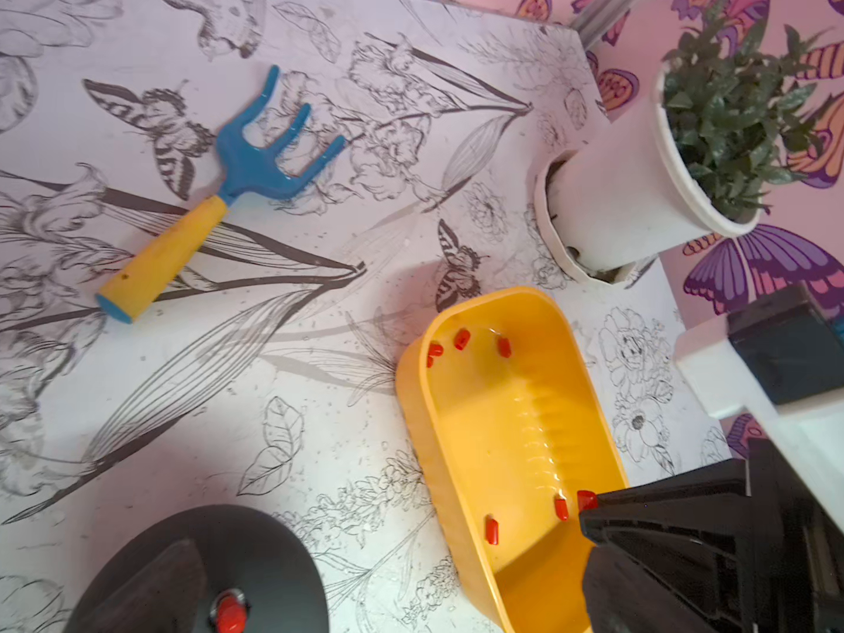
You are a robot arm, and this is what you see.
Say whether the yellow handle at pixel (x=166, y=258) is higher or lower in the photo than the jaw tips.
higher
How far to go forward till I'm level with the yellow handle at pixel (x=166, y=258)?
0.190m
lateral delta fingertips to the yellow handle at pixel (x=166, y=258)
0.148m to the left
